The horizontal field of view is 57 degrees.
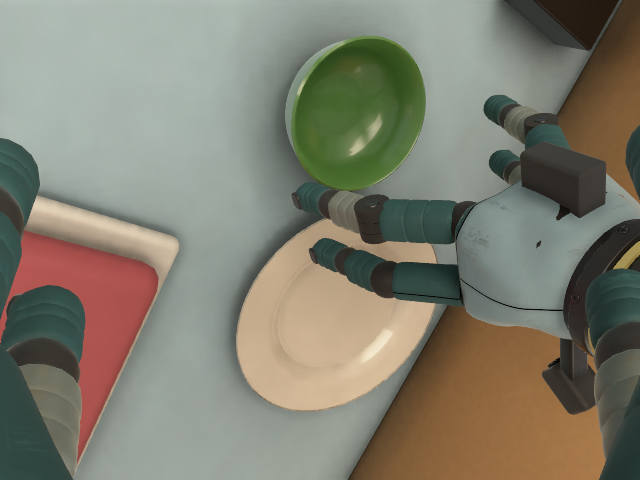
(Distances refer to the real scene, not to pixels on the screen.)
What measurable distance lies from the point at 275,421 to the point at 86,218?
24.6cm

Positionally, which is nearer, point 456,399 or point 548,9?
point 548,9

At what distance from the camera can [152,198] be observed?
364 mm

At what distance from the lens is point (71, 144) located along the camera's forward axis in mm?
329

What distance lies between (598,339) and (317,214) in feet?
0.654

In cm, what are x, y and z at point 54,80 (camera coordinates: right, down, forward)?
(-14.0, -8.4, 31.2)

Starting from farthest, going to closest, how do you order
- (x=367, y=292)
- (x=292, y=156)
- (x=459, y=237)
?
(x=367, y=292), (x=292, y=156), (x=459, y=237)

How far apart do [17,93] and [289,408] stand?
300mm

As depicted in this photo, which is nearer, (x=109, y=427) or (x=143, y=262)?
(x=143, y=262)

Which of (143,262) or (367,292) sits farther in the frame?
(367,292)

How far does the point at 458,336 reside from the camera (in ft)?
1.676

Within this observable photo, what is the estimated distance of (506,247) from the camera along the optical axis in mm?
238

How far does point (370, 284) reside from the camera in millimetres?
303

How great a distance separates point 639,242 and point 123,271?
25.9 centimetres

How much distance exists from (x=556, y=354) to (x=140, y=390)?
30.4cm

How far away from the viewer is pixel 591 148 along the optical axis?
46.1 centimetres

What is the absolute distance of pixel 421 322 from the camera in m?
0.505

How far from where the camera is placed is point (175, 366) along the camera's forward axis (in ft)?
1.387

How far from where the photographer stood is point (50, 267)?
1.025ft

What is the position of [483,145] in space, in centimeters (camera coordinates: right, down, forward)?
(13.2, -7.6, 47.5)

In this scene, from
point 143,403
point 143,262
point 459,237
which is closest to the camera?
point 459,237

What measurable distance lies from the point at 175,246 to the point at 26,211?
10.42 inches

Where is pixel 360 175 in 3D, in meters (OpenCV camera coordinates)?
(0.027, -0.043, 0.392)
